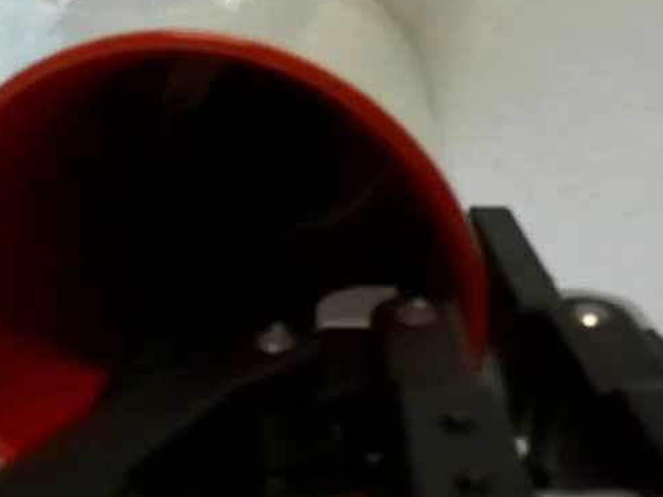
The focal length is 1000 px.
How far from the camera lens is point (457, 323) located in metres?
0.13

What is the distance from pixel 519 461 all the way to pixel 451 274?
0.171ft

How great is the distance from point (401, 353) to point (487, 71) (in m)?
0.14

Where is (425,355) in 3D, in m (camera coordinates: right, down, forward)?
(0.011, 0.013, 0.121)

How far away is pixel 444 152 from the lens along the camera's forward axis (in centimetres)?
25.2

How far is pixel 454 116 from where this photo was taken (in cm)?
24.8

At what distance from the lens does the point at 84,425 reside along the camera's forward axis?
0.10 m

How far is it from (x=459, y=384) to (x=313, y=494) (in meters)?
0.03

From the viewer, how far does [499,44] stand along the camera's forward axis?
239 mm

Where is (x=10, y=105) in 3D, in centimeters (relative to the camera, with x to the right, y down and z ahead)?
(-4.4, -2.0, 13.4)

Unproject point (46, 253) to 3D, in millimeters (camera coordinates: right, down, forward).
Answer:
(-51, 1, 174)

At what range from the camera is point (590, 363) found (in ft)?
0.40

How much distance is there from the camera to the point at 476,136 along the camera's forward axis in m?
0.25

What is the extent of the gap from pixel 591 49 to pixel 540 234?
4.8 centimetres

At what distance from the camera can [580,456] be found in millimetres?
121

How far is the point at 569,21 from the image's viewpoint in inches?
9.21
